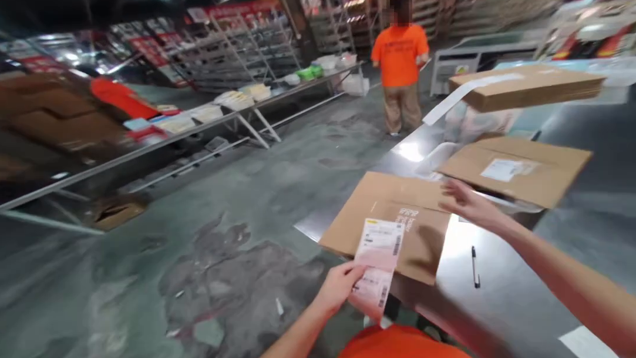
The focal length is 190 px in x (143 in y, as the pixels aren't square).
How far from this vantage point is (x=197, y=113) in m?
2.260

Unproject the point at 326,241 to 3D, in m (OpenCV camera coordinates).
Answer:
(0.026, 0.239, 0.530)

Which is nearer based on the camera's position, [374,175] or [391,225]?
[391,225]

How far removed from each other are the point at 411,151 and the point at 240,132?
3.375m

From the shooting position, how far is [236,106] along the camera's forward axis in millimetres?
2399

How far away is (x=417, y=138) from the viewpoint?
1078mm

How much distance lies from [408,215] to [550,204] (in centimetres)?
35.9

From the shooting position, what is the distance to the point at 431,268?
14.57 inches

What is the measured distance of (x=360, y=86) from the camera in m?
3.417

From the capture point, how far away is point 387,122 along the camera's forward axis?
85.92 inches

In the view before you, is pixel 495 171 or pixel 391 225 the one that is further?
pixel 495 171

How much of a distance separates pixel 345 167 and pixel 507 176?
62.07 inches

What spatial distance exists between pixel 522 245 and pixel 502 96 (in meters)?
0.636

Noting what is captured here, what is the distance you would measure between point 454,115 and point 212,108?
2.391 metres

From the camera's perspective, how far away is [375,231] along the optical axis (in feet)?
1.121

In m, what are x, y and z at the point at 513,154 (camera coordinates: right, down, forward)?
(0.670, -0.114, 0.534)

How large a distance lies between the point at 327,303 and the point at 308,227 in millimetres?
1338

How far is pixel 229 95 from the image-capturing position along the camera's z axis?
246.2 centimetres

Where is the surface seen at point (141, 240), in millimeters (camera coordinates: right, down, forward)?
(-1634, 780, 2083)

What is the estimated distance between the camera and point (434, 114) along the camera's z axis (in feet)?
2.350
